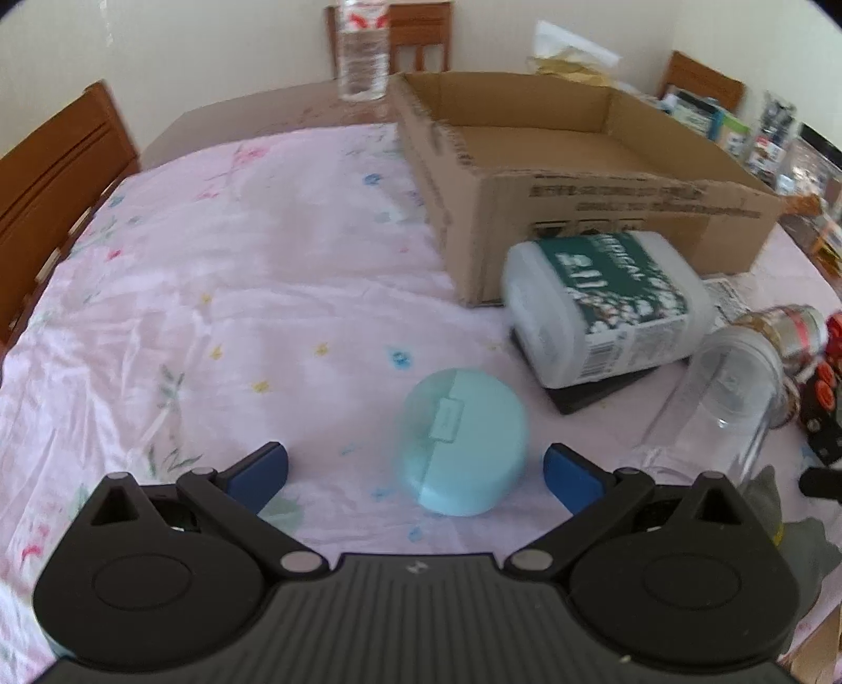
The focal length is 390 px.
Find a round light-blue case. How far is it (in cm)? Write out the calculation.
Pixel: (463, 442)
Edge pixels: (456, 516), (469, 368)
Span in pixels = sqrt((469 - 456)^2 + (516 - 368)^2) = 149 px
Actual span ≈ 5.5 cm
Depth = focal length * actual span / span in pixels = 390 * 5.5 / 149 = 14.4 cm
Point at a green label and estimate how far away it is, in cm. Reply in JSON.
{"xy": [604, 305], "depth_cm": 13.2}
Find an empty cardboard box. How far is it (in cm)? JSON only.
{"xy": [589, 174], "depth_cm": 14.5}
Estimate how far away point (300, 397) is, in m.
0.17
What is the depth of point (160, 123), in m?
0.97
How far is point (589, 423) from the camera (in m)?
0.16
